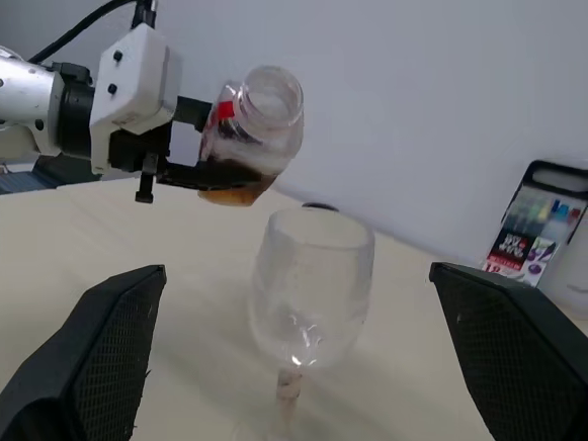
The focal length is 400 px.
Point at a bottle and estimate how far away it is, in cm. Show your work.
Location: (256, 120)
Edge pixels: (205, 127), (299, 144)
Size in the image = sqrt((299 - 205)^2 + (144 - 127)^2) = 96 px
Physical size ≈ 6.2 cm
Depth = focal length * physical size / size in the image = 400 * 6.2 / 96 = 25.8 cm
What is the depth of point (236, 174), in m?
0.271
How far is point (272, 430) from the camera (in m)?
0.304
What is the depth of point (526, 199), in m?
0.545
